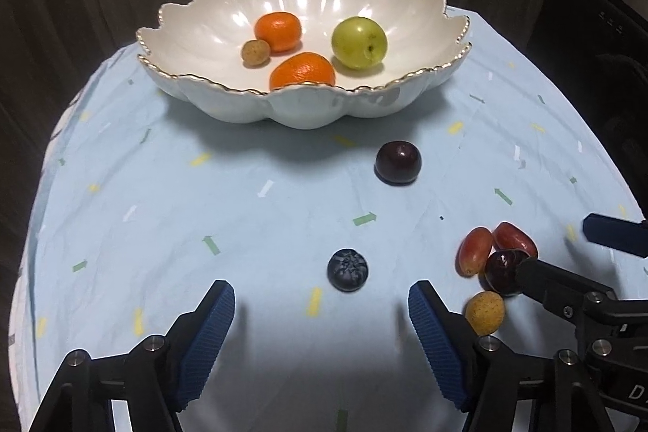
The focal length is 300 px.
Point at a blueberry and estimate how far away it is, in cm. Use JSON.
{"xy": [348, 270], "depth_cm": 14.3}
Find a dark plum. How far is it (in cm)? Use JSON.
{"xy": [398, 162], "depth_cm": 17.2}
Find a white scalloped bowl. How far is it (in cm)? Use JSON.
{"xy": [209, 92], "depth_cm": 14.0}
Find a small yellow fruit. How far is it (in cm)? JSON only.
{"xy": [485, 311], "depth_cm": 12.3}
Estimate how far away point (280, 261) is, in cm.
15.5
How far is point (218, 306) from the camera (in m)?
0.095
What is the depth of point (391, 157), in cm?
17.2
